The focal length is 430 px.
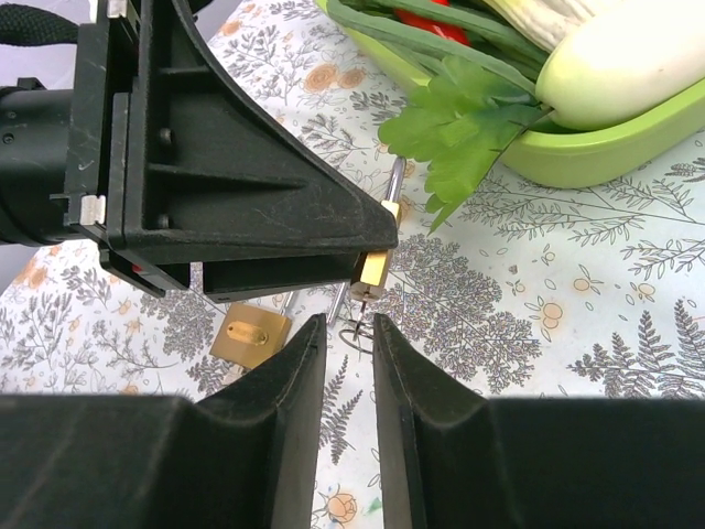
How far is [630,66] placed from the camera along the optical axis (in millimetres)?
197

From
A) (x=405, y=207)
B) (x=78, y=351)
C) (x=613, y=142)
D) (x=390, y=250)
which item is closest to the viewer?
(x=390, y=250)

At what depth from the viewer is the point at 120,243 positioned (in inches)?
4.73

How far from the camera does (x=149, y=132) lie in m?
0.127

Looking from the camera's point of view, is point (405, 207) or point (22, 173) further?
point (405, 207)

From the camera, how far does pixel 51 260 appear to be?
0.516 m

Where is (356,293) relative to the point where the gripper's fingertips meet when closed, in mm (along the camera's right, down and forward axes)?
(3, -10, 10)

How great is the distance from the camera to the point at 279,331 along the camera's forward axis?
32.4cm

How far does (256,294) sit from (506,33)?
27.2 centimetres

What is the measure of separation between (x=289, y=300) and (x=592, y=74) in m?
0.246

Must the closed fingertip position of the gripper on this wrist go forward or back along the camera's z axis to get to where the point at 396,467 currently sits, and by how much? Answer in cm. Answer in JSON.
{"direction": "back", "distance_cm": 7.1}

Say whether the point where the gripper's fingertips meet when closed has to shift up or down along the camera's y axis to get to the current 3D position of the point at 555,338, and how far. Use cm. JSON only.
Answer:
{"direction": "down", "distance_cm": 2.2}

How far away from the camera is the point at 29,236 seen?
159mm

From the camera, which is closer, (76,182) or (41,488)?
(41,488)

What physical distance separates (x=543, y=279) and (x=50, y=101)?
26.7cm

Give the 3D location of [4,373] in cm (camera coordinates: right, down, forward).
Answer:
(-37.1, 11.1, 45.6)

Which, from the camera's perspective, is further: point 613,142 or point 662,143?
point 662,143

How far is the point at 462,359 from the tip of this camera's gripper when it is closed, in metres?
0.148

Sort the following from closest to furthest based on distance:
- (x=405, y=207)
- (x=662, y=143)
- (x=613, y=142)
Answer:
(x=613, y=142) < (x=662, y=143) < (x=405, y=207)

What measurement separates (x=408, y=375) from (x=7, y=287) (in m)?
0.653

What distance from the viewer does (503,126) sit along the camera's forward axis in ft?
0.715

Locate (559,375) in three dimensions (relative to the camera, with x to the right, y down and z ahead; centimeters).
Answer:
(11.9, 6.1, 24.8)

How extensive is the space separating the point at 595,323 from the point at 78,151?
0.869ft

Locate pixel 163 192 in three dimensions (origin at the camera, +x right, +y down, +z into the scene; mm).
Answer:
(-58, -24, 133)

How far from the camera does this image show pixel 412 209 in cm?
33.8

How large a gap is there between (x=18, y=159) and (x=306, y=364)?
0.124 m

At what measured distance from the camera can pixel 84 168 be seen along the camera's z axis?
127 millimetres
